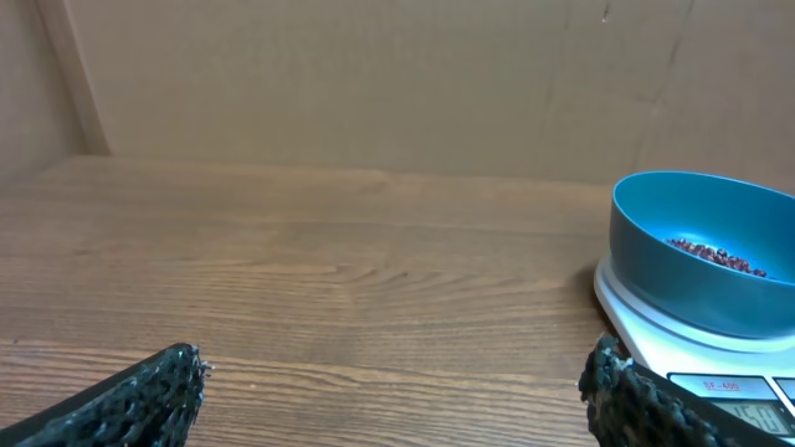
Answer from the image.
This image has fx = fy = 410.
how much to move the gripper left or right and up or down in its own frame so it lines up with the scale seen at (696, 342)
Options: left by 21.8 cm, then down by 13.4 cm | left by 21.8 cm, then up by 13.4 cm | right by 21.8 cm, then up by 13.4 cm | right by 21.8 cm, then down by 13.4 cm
right by 21.8 cm, then down by 13.4 cm
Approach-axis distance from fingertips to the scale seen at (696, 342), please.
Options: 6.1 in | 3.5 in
6.1 in
